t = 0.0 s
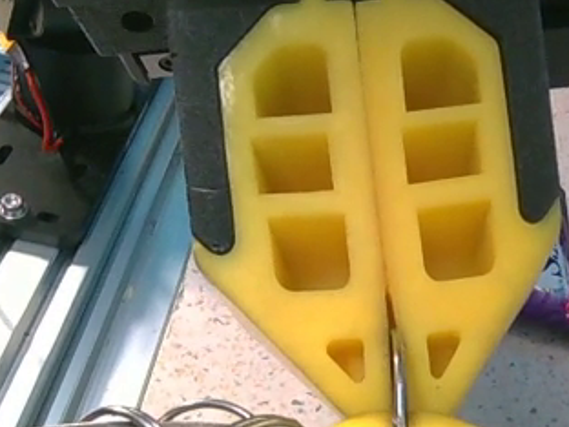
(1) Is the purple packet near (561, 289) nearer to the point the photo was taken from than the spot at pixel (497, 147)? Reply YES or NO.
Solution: NO
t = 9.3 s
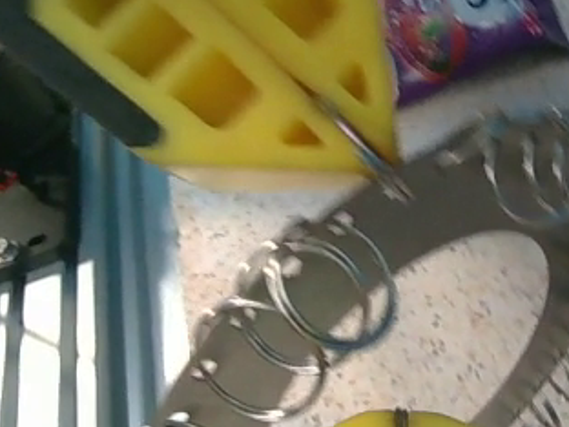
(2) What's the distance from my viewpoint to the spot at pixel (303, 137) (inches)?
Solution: 4.6in
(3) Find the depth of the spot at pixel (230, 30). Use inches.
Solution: 4.4in
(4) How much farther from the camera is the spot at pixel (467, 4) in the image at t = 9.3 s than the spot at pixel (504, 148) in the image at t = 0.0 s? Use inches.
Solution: 10.5in
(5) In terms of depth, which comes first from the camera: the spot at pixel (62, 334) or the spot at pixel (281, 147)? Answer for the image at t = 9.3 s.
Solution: The spot at pixel (281, 147)
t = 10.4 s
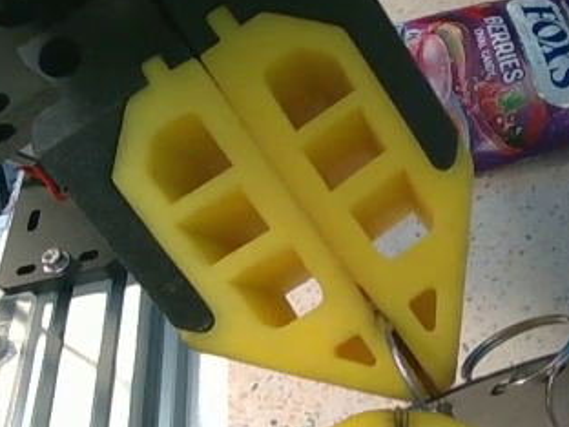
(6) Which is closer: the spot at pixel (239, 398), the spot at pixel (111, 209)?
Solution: The spot at pixel (111, 209)
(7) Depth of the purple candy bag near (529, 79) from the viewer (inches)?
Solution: 14.1in
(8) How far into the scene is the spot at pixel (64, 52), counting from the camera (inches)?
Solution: 4.3in
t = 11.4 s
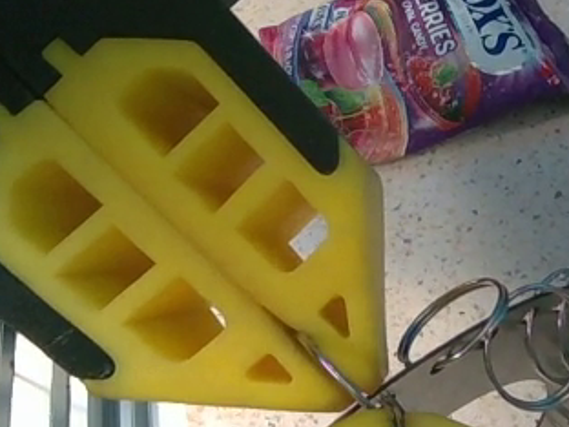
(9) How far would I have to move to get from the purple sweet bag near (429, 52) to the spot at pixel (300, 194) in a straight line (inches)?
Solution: 11.0in
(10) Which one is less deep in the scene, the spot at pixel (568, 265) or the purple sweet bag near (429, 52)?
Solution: The spot at pixel (568, 265)
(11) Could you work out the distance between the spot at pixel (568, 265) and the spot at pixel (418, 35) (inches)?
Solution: 5.7in
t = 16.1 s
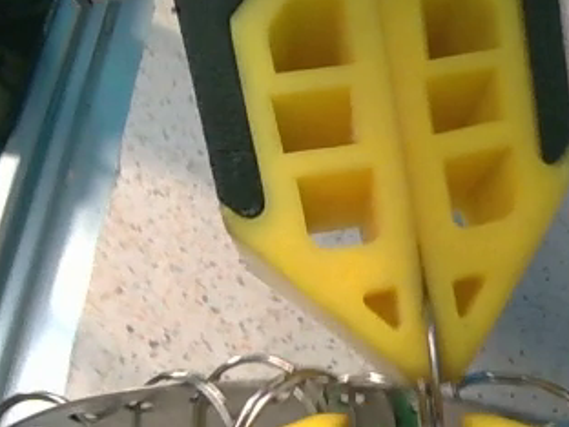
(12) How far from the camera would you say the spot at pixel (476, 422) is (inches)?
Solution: 3.3in
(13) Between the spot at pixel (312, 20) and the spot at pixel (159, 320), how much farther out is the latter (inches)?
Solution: 9.3in
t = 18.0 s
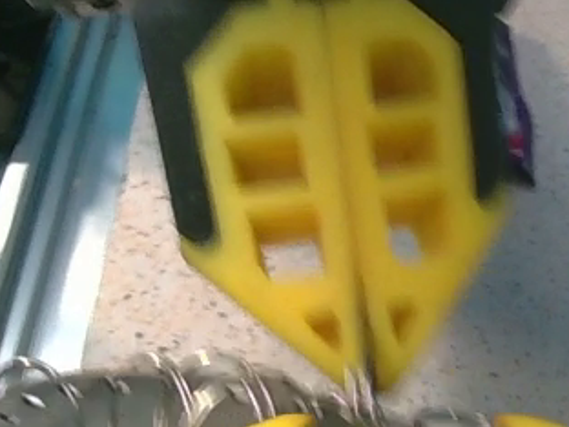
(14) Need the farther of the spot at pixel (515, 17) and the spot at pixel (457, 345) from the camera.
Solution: The spot at pixel (515, 17)
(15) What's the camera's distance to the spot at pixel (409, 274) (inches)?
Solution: 4.3in
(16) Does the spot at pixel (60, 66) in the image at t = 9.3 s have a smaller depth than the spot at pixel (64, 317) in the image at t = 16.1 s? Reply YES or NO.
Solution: YES
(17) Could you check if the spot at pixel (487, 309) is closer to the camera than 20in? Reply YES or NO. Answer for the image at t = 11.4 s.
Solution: YES
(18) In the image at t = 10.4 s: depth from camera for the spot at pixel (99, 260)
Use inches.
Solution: 15.5in
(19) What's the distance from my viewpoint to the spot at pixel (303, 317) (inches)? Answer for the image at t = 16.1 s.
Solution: 13.5in
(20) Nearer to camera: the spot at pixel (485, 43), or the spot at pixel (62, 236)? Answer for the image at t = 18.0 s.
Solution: The spot at pixel (485, 43)
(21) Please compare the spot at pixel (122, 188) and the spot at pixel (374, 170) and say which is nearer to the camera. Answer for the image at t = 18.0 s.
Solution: The spot at pixel (374, 170)
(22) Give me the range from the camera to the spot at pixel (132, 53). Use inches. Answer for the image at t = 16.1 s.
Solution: 17.2in
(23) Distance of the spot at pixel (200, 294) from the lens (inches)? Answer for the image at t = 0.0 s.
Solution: 14.8in
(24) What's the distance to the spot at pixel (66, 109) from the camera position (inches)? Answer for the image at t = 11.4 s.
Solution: 3.9in
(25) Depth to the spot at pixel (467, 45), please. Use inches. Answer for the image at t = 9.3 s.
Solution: 14.0in
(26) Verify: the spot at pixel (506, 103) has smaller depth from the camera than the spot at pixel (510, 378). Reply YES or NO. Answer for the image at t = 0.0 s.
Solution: YES
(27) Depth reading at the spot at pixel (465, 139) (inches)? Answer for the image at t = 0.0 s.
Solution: 3.9in
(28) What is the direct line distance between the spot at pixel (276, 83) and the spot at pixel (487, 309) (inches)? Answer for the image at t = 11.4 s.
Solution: 9.1in
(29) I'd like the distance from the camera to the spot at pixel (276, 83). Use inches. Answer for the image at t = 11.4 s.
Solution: 3.9in
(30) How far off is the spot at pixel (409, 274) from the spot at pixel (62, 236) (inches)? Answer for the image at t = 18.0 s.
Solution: 11.2in
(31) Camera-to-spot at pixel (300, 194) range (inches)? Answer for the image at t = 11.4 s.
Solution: 4.0in
